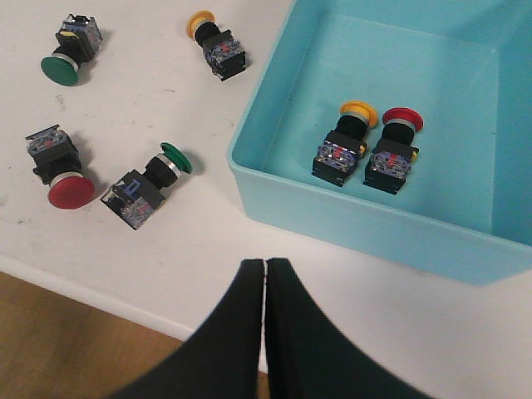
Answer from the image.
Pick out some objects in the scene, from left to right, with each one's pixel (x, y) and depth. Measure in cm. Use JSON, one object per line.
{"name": "green push button switch", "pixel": [58, 70], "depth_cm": 43.0}
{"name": "light blue plastic bin", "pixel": [463, 212], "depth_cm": 38.1}

